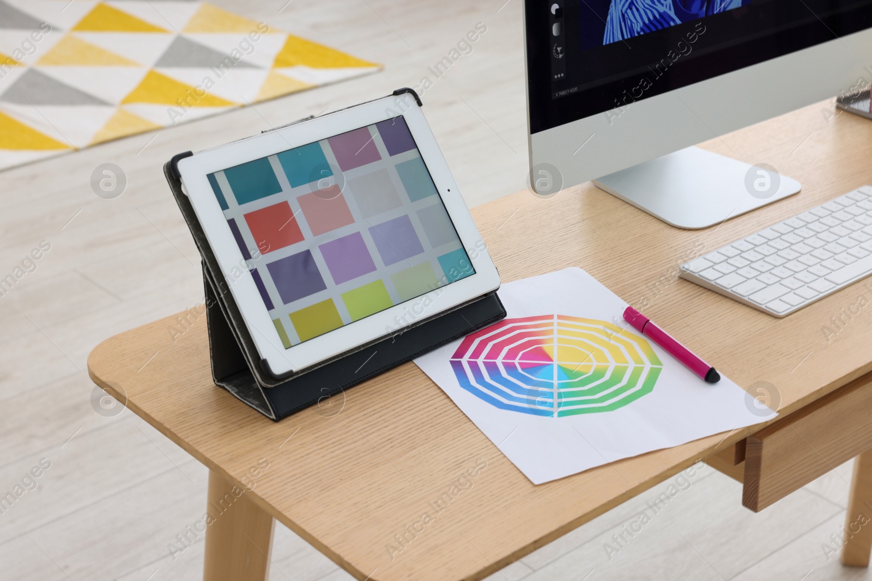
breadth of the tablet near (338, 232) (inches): 9
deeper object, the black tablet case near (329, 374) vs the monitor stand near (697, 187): monitor stand
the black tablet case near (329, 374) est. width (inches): 9
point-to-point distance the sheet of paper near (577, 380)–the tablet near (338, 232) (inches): 9
